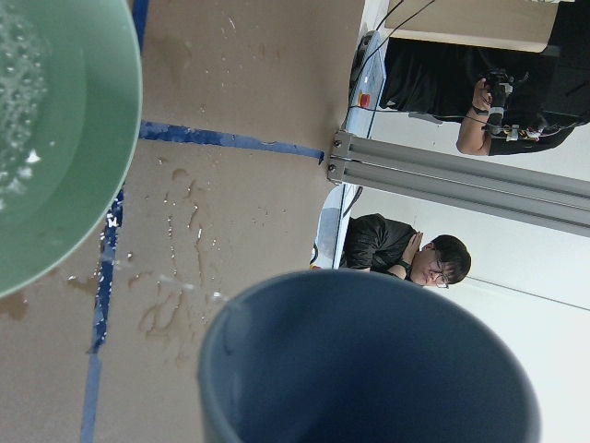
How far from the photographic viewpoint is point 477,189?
0.51 meters

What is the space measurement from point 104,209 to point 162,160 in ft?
0.34

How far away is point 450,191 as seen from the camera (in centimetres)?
51.9

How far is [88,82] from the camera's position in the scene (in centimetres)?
16.1

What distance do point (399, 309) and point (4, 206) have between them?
0.14 meters

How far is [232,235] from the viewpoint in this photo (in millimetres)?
369

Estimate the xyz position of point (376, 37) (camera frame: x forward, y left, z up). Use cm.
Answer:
(94.5, -17.8, 40.5)

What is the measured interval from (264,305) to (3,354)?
13.2 centimetres

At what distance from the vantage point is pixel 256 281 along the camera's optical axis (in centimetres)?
44.7

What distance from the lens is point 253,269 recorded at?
0.43m

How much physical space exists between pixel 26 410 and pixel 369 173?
44.0cm

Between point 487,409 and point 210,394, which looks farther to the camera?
point 487,409

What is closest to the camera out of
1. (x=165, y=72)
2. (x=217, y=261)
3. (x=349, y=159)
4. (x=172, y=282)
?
(x=165, y=72)

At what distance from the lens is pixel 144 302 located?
27.4cm

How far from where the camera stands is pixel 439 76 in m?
1.46

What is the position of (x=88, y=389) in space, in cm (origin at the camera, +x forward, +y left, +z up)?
(24.5, 11.9, -9.8)

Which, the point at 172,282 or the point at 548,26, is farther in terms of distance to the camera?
the point at 548,26

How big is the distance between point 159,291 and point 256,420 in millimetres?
161

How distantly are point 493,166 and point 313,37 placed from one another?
0.26 metres

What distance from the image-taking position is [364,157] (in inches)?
21.66

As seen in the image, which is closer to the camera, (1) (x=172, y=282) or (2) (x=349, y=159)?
(1) (x=172, y=282)

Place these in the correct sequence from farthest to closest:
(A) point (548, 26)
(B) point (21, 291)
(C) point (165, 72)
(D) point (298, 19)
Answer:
(A) point (548, 26) > (D) point (298, 19) > (C) point (165, 72) > (B) point (21, 291)

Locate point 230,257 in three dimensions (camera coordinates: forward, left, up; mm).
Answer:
(375, 58, -33)
